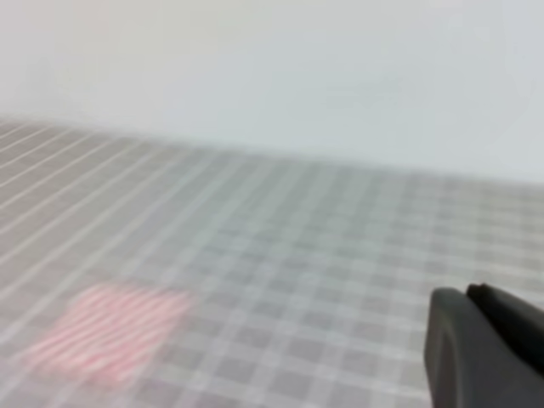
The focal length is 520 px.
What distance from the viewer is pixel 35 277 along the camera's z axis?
0.510 metres

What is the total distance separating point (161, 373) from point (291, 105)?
1.354 feet

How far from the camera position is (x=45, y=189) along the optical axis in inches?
26.43

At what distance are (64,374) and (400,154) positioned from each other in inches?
18.99

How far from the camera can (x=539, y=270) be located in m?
0.497

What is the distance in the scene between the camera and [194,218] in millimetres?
599

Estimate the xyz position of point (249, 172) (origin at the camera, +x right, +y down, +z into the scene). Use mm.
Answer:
(-18, -63, 698)

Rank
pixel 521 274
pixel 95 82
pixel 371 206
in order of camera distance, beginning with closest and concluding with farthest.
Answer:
1. pixel 521 274
2. pixel 371 206
3. pixel 95 82

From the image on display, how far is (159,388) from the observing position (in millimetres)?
387

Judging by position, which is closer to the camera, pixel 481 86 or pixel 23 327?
pixel 23 327

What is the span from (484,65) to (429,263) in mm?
246

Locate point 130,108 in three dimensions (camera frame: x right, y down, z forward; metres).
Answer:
(-0.196, -0.164, 0.769)

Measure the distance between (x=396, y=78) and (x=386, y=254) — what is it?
231 millimetres

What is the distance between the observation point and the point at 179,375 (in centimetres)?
39.6

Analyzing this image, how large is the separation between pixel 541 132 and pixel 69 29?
24.68 inches

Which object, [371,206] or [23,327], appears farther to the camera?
[371,206]

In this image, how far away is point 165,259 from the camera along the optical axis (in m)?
0.527

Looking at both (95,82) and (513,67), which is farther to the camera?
(95,82)

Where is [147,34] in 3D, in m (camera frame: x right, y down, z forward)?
(-0.153, -0.245, 0.692)

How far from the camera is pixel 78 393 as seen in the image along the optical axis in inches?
15.18

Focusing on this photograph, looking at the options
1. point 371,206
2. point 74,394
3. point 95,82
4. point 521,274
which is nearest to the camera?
point 74,394

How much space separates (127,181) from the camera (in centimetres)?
68.5

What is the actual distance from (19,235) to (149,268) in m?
0.173
